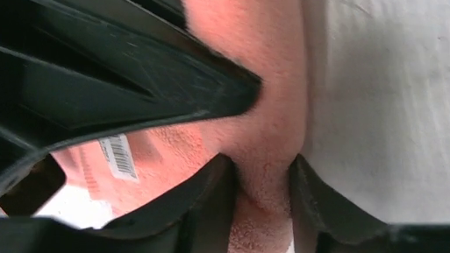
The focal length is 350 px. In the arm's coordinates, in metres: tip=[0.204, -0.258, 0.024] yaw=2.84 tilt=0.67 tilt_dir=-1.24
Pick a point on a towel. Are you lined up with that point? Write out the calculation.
Towel: pixel (249, 20)
Where the gripper would land if it went straight down: (262, 160)
Offset right in the picture ≈ 0.007 m (as if seen from straight overhead; perspective puts the point's pixel left of the landing spot)
Offset up in the picture ≈ 0.060 m
Picture right, in the arm's axes = (cos(yaw), sin(yaw)) = (cos(2.84), sin(2.84)) = (-0.955, 0.297)
Picture up, in the arm's axes = (-sin(yaw), cos(yaw)) = (-0.297, -0.955)
Move = offset right × picture right + offset up × picture up = 0.007 × (-0.955, 0.297) + 0.060 × (-0.297, -0.955) = (-0.025, -0.055) m
New position = tip + move = (0.204, -0.258) + (-0.025, -0.055) = (0.179, -0.313) m
Distance to move = √((-0.025)² + (-0.055)²) = 0.060 m
Lined up (within 0.02 m)? 0.060 ≥ 0.02, so no
